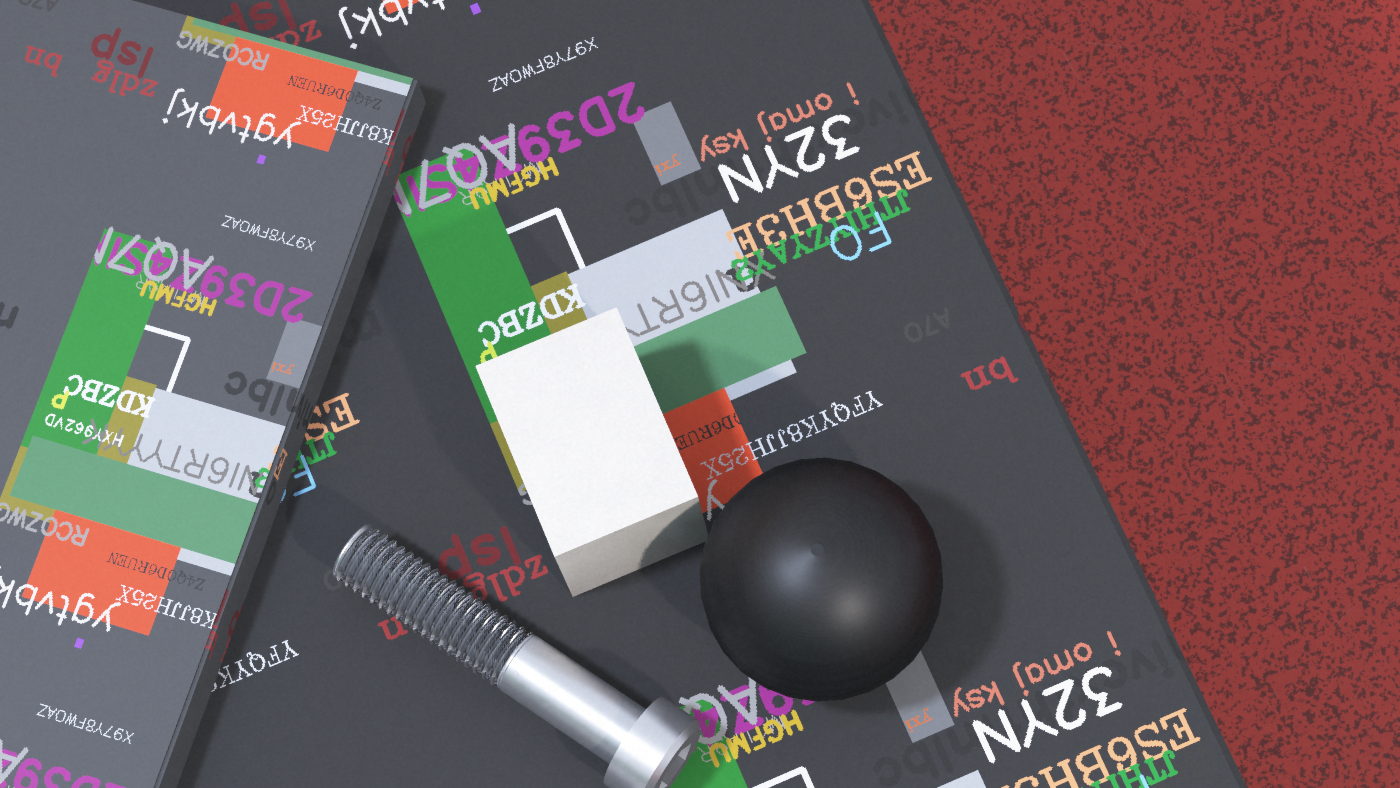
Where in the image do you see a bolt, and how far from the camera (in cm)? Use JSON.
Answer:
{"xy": [522, 664], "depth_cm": 77.8}

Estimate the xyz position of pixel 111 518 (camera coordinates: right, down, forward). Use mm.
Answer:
(-142, 30, 800)

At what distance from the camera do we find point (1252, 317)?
1542 mm

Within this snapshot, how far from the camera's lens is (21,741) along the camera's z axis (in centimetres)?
78.6

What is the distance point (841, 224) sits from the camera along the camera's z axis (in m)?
0.826

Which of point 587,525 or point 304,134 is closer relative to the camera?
point 587,525

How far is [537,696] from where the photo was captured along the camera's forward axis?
778 millimetres

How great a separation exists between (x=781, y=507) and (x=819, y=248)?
0.097 m

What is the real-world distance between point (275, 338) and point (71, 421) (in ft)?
0.176

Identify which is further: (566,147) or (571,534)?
(566,147)

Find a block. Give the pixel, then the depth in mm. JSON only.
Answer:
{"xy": [594, 452], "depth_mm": 771}

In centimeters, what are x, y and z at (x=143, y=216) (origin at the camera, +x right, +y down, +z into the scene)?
(-13.8, -4.4, 82.2)

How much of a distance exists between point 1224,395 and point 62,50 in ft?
2.653

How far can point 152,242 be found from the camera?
820mm

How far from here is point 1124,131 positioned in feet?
5.159

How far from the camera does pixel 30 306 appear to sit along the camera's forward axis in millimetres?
818

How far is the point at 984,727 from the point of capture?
30.99 inches

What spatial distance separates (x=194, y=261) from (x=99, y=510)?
67 mm
